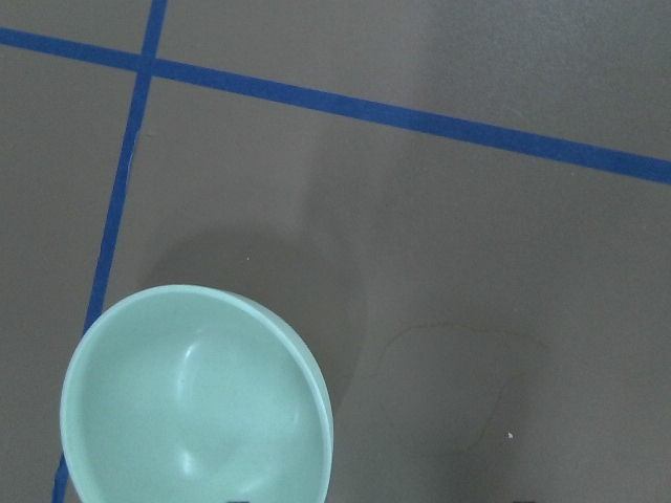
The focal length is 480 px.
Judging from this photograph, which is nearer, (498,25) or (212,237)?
(498,25)

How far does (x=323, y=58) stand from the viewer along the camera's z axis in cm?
25.4

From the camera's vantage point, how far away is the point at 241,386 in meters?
0.263

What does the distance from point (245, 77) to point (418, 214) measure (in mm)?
121

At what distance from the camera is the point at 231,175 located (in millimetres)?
269

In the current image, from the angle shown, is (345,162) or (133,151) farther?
(133,151)

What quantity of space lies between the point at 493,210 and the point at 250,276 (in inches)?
5.24

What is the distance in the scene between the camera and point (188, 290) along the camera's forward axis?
0.217 m

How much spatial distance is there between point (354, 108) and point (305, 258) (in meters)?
0.083

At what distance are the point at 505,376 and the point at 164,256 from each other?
19.8 cm

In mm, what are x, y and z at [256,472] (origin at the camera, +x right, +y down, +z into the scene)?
(-43, 119, 260)

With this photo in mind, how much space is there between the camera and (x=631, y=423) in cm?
22.6

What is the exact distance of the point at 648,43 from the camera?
21.7 centimetres

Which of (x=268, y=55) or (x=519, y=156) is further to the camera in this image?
(x=268, y=55)

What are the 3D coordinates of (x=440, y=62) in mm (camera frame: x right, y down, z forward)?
(52, -93, 239)

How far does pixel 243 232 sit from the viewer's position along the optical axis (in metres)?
0.269

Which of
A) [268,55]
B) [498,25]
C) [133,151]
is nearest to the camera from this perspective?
[498,25]

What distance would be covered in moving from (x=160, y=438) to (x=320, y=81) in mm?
212

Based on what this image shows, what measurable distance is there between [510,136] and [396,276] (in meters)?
0.088

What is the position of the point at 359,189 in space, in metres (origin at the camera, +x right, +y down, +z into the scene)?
(0.012, -0.032, 0.252)

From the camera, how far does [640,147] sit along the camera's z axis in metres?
0.220

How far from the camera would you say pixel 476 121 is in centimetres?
23.7

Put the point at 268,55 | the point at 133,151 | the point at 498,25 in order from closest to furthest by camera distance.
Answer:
the point at 498,25 < the point at 268,55 < the point at 133,151
